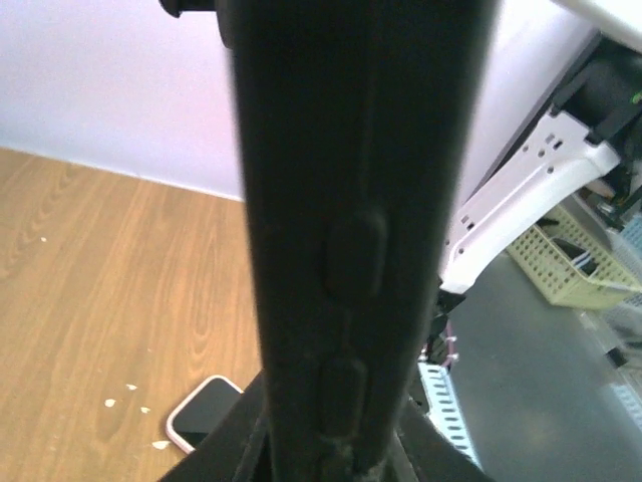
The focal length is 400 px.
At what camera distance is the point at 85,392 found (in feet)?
1.17

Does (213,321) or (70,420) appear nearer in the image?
(70,420)

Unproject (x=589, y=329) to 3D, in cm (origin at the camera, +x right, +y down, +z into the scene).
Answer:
(52.0, 16.3, 75.1)

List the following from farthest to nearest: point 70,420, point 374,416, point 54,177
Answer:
point 54,177 > point 70,420 > point 374,416

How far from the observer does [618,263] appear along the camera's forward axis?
0.82m

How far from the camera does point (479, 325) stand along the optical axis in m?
0.64

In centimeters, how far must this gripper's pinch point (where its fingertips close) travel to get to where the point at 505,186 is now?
35.1

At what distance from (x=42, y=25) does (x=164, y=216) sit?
0.927 feet

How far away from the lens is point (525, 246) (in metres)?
0.81

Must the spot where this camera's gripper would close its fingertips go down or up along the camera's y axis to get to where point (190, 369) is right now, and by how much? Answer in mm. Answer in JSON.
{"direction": "down", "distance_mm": 96}

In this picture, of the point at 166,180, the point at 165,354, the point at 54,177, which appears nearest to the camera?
the point at 165,354

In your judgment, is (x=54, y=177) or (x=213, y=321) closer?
(x=213, y=321)

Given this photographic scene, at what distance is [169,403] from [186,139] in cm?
41.2

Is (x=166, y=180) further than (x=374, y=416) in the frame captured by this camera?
Yes

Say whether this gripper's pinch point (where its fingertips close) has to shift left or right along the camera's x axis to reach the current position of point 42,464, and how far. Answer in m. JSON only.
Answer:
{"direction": "left", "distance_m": 0.221}

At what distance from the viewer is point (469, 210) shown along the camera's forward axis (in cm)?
40.8

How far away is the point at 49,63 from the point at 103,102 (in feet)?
0.25

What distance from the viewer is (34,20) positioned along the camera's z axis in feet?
1.63

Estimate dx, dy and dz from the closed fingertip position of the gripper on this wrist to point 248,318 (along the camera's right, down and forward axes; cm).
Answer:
(-8.8, 5.6, 38.8)

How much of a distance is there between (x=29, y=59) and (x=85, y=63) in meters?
0.07

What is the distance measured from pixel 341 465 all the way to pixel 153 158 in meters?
0.66

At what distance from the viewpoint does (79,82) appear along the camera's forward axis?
55.1cm

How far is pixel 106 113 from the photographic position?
1.917 feet

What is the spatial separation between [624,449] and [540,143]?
1.601ft

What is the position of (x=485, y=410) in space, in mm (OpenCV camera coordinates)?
(219, 218, 516)

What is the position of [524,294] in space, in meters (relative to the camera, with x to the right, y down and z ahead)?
(0.394, 0.095, 0.753)

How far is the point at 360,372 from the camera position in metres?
0.06
